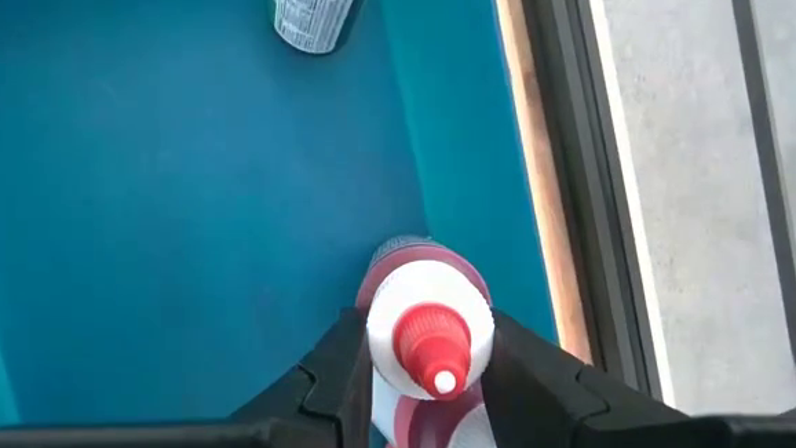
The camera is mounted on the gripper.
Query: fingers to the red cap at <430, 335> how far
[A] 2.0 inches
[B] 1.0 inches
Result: B
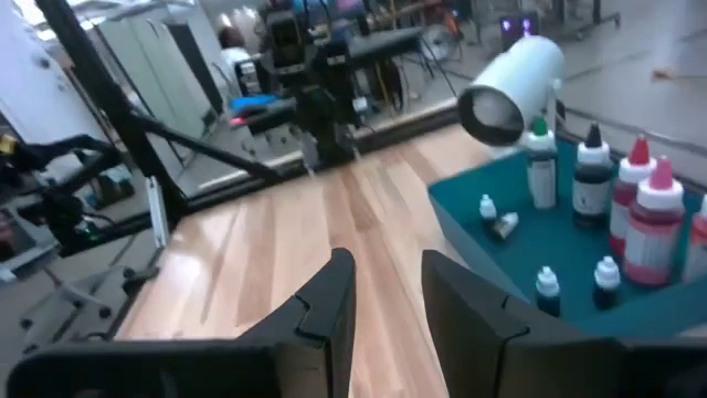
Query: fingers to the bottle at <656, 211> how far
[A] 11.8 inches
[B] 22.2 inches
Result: A
